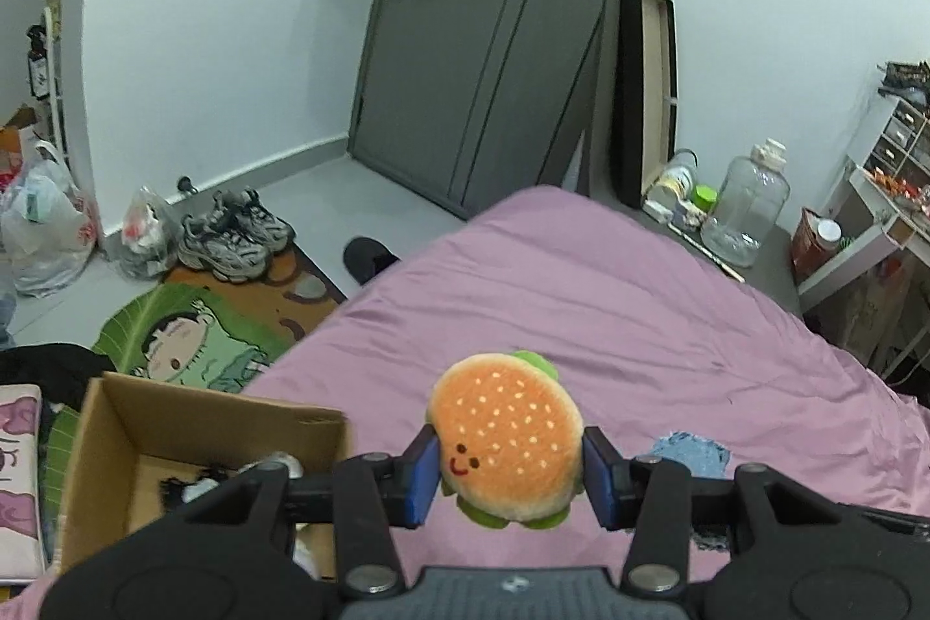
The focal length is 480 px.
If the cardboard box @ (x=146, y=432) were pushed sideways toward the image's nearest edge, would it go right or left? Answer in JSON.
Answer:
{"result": "left"}
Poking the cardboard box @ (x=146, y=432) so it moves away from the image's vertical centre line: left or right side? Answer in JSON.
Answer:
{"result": "right"}
